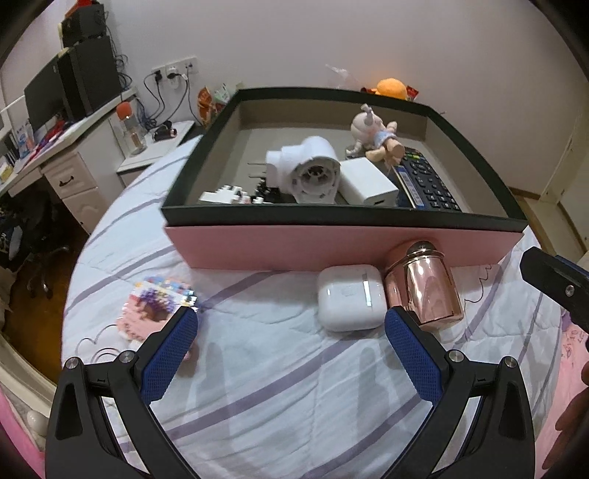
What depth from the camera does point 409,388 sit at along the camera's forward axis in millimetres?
102

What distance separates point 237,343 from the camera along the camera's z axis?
12.4cm

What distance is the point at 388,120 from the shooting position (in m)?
0.271

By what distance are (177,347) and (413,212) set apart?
13.6 cm

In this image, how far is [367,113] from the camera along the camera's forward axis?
194mm

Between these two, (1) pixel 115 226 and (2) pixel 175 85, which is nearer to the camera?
(1) pixel 115 226

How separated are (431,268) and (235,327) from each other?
0.405 ft

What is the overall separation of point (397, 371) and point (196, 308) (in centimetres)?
12.8

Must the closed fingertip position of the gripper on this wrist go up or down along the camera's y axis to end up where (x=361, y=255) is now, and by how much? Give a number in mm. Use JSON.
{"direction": "up", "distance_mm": 27}

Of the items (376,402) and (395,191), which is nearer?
(376,402)

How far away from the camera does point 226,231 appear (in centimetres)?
12.5

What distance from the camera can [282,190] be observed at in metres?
0.176

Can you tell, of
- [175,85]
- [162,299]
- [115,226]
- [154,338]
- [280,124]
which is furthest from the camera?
[175,85]

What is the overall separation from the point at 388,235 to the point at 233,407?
0.432ft

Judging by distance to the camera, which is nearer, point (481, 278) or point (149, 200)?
point (481, 278)

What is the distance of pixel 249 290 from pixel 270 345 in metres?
0.039

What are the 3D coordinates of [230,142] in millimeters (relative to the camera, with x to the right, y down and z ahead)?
(-68, -115, 238)

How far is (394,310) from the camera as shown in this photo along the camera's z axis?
99mm

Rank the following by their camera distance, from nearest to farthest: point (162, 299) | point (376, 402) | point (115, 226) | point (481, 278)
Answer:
point (376, 402), point (162, 299), point (481, 278), point (115, 226)

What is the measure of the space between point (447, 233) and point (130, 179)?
3.660 ft

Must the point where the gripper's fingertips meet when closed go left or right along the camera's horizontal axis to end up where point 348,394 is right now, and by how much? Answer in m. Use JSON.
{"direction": "right", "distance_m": 0.034}

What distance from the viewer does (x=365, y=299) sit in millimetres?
125

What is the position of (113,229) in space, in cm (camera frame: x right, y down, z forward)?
(-17.6, -1.3, 17.9)

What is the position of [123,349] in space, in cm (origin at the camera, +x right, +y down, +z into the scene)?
(-11.4, 7.4, 11.3)

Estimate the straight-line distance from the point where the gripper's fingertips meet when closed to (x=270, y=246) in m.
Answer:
0.035

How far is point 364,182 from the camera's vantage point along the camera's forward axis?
0.173 meters

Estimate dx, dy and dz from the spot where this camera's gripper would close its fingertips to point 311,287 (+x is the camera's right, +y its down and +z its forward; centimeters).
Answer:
(1.5, -0.5, 1.7)
